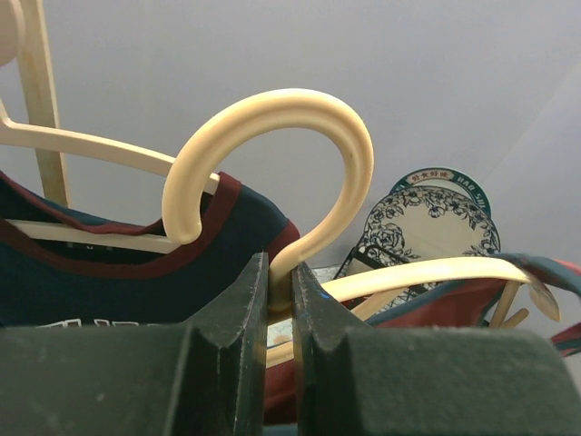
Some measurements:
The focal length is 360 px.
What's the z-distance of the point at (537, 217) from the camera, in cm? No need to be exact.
78 cm.
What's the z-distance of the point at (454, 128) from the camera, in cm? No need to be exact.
75 cm.
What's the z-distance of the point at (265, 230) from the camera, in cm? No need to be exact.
28 cm.
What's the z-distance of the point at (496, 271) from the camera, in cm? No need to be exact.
19 cm.
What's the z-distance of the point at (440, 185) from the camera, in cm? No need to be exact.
68 cm.
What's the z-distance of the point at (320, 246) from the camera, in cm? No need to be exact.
13 cm.
